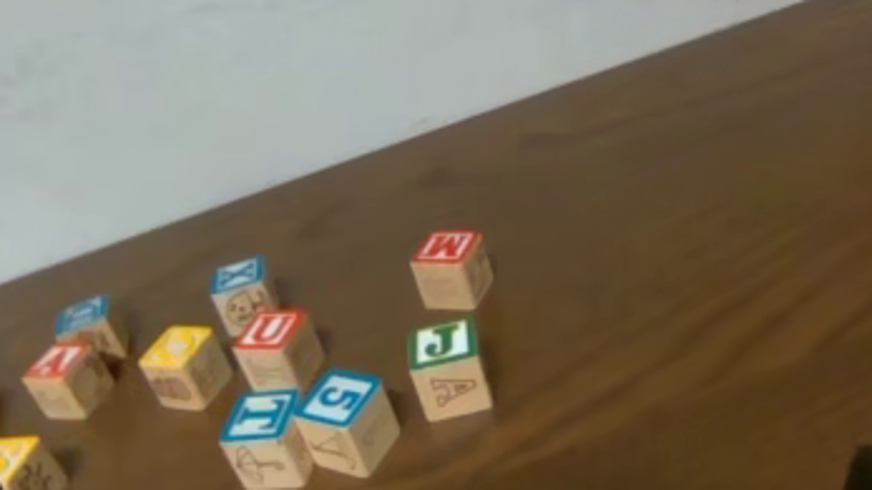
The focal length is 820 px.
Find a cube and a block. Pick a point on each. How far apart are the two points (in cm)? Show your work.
Cube: at (262, 443), depth: about 33.5 cm
Block: at (443, 348), depth: about 35.1 cm
Gap across the image: about 8.4 cm
Depth gap = 35.1 - 33.5 = 1.6 cm
Total distance = sqrt(gap across the image^2 + depth gap^2) = sqrt(8.4^2 + 1.6^2) = 8.6 cm
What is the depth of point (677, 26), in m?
0.633
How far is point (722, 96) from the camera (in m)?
0.541
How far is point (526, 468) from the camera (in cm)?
32.0
